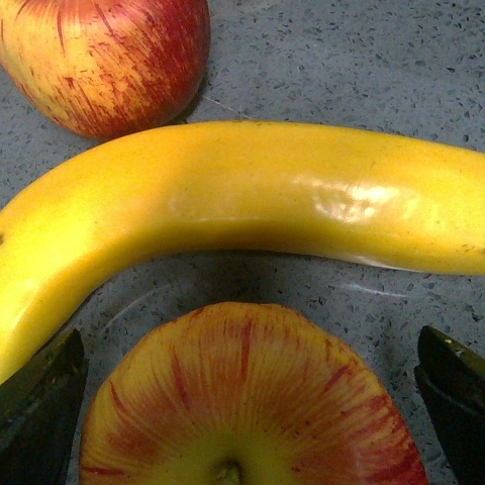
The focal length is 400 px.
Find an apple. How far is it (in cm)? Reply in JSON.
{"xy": [248, 405], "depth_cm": 7.0}
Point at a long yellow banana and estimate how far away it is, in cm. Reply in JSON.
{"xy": [237, 202], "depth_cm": 11.1}
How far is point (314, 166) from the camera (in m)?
0.109
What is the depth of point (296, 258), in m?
0.140
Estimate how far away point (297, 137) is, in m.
0.112
